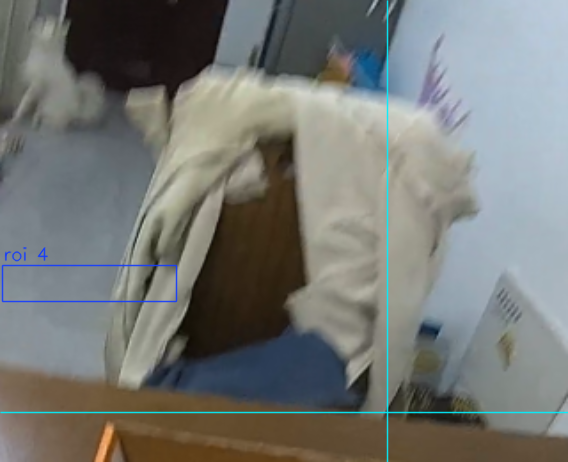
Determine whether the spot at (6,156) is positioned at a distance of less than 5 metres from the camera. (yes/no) yes
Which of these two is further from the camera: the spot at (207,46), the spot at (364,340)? the spot at (207,46)
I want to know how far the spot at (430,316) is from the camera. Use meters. 1.81 metres
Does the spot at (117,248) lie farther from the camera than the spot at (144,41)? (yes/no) no
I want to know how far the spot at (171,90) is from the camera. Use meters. 4.34 metres
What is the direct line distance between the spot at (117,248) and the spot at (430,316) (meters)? 1.23 metres
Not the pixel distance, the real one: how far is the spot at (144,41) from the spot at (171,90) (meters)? 0.43 metres
